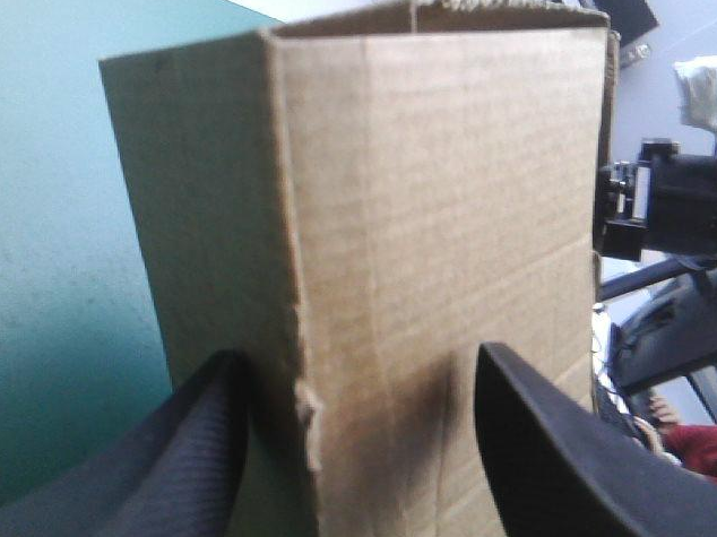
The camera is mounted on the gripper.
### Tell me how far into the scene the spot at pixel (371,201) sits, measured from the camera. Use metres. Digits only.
0.104

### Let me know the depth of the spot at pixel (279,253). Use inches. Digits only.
3.7

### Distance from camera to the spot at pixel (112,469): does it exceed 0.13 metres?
nope

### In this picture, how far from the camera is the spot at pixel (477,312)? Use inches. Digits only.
5.4

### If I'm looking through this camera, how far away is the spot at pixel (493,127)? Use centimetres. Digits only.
12.7

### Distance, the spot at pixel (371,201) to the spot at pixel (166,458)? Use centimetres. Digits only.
5.4

